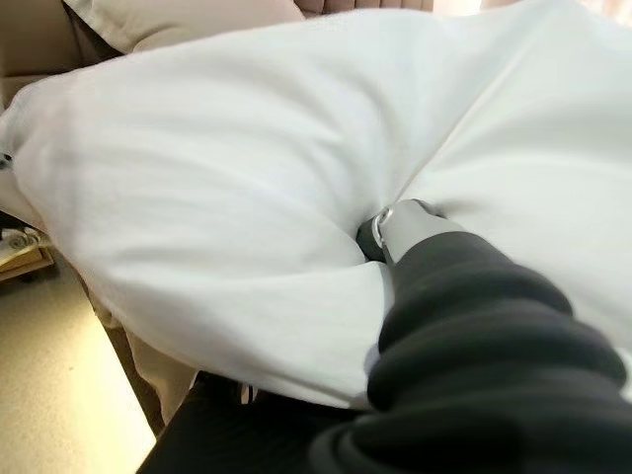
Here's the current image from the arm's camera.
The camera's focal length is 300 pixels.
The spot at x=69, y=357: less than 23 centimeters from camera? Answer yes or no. no
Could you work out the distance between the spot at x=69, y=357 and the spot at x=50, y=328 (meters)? 0.076 meters
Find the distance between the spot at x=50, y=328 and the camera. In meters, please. 0.497 meters
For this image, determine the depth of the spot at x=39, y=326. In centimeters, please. 49.7 centimeters
